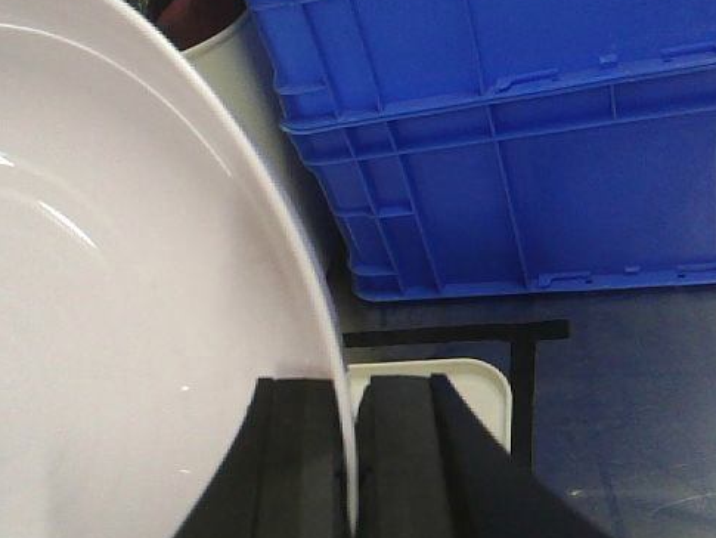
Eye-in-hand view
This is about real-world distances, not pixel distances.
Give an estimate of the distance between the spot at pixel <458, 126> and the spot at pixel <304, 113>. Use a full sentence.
The spot at pixel <458, 126> and the spot at pixel <304, 113> sit about 10.1 cm from each other.
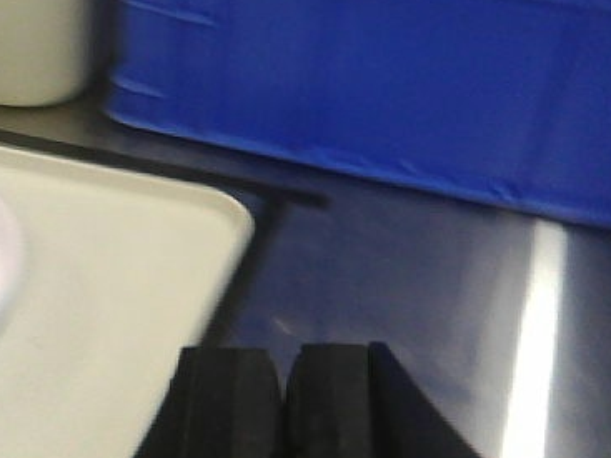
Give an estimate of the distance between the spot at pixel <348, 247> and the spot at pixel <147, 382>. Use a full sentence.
The spot at pixel <348, 247> and the spot at pixel <147, 382> sit about 15.1 cm from each other.
